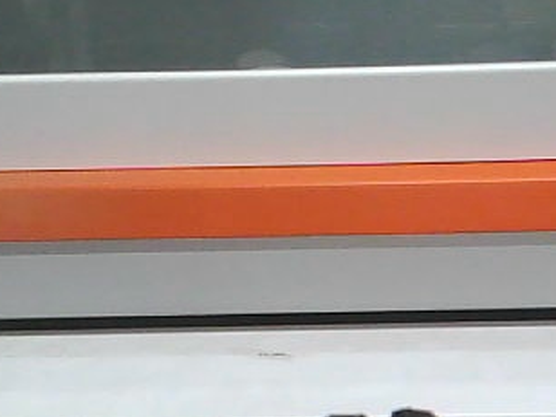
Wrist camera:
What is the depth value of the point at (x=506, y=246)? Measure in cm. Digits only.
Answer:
35.5
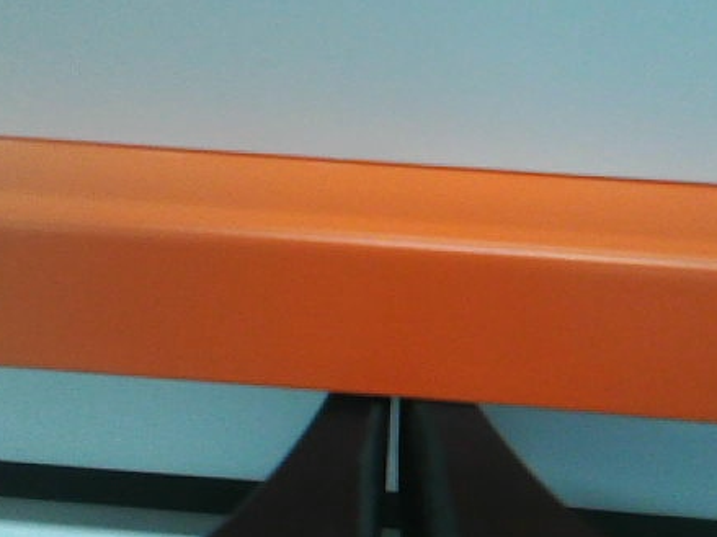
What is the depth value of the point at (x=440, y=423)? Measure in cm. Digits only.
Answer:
9.6
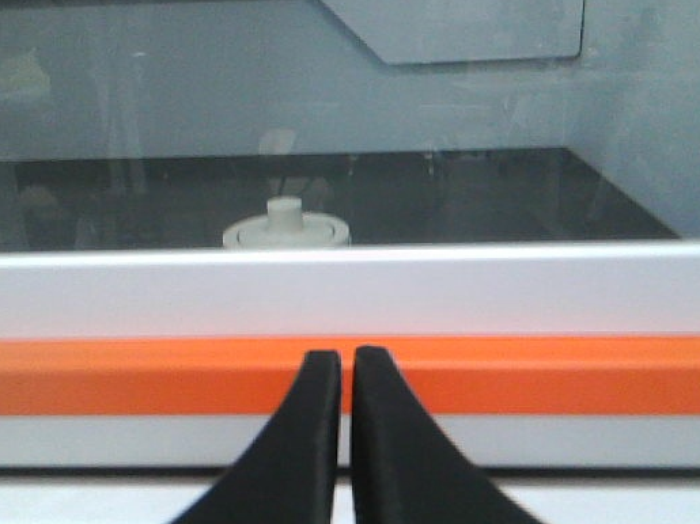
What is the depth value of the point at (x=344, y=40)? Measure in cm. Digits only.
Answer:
92.2
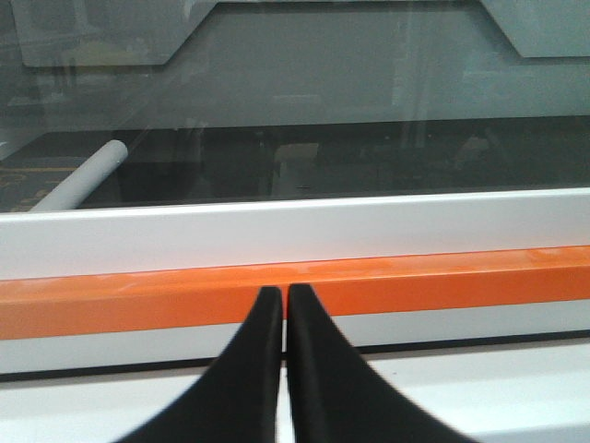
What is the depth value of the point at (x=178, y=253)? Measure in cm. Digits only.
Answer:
24.8
